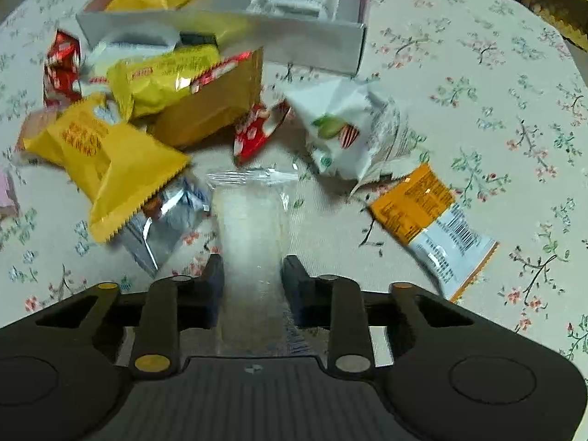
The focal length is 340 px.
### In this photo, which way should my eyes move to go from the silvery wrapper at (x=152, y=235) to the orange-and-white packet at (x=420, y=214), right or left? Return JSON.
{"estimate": "right"}

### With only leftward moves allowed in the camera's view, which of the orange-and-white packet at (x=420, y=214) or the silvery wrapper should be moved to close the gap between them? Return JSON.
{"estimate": "the orange-and-white packet"}

